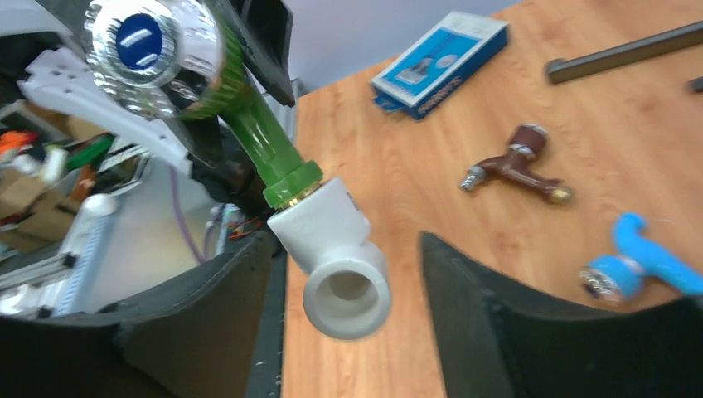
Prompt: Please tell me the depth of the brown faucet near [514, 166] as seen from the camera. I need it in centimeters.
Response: 39.6 cm

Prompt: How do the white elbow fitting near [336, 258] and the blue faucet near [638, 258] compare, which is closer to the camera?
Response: the white elbow fitting

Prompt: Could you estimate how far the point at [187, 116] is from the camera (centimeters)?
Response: 10.7 cm

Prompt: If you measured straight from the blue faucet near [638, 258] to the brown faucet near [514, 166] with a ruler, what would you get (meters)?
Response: 0.144 m

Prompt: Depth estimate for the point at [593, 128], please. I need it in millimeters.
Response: 402 mm

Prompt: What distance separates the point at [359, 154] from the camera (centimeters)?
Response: 54.4 cm

